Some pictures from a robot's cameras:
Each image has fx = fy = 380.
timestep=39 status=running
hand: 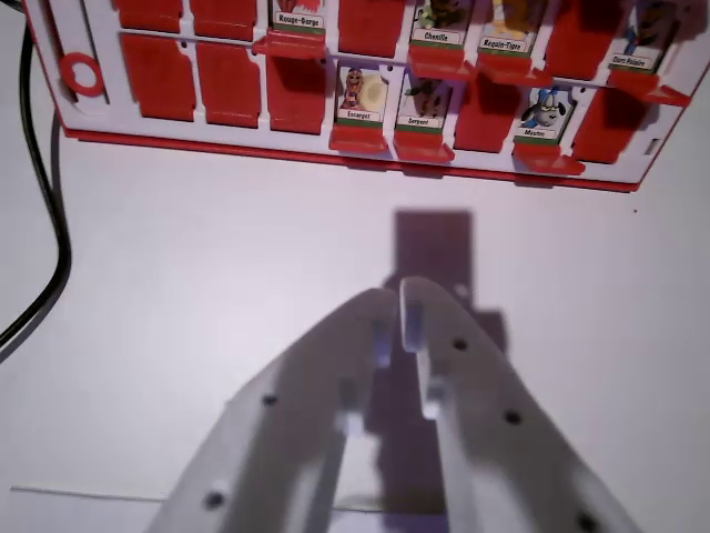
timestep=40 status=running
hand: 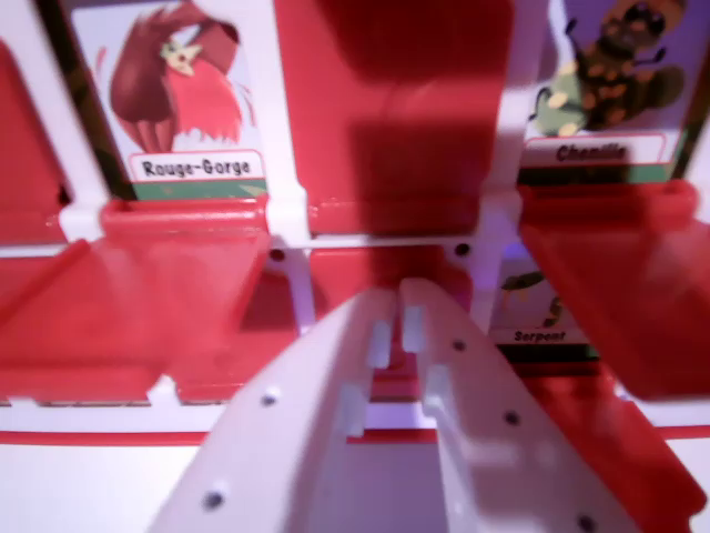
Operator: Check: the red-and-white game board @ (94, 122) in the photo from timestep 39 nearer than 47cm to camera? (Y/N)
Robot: Y
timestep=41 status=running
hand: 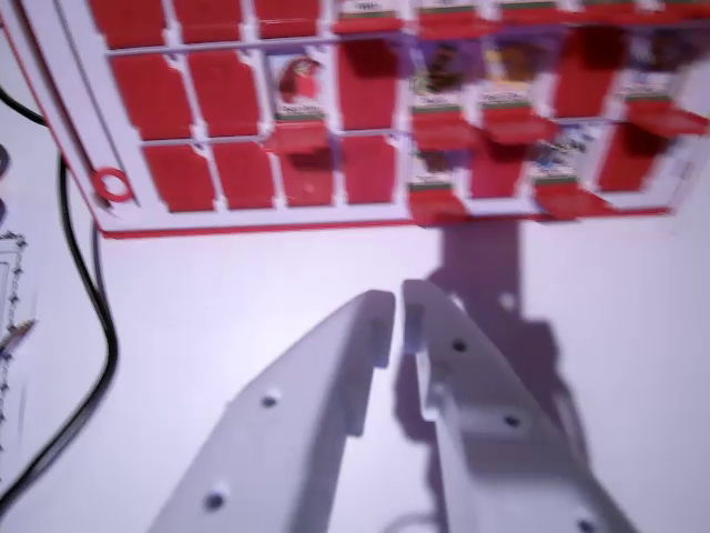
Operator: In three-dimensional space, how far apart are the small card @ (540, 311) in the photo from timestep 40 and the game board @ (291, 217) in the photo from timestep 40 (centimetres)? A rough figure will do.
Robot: ~5cm
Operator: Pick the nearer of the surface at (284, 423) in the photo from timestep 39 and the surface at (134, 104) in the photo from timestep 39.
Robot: the surface at (284, 423) in the photo from timestep 39
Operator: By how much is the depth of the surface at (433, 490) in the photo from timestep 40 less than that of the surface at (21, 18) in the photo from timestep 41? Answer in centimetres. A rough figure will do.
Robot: 7cm
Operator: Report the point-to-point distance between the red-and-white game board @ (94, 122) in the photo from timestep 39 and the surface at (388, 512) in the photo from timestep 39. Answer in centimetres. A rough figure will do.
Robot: ~25cm
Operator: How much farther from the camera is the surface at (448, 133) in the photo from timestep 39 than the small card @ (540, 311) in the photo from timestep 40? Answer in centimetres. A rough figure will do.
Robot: 13cm
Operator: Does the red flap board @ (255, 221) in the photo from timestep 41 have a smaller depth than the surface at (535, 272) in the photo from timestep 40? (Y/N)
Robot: N
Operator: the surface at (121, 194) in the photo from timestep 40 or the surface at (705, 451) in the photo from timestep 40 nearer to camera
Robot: the surface at (121, 194) in the photo from timestep 40
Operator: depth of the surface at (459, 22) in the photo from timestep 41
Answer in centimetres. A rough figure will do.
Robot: ~16cm
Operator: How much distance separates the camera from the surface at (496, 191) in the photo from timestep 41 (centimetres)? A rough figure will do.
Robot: ~20cm
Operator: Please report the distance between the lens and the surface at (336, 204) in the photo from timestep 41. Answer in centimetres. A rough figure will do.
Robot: ~21cm
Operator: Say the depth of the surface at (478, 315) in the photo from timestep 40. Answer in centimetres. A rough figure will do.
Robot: ~7cm
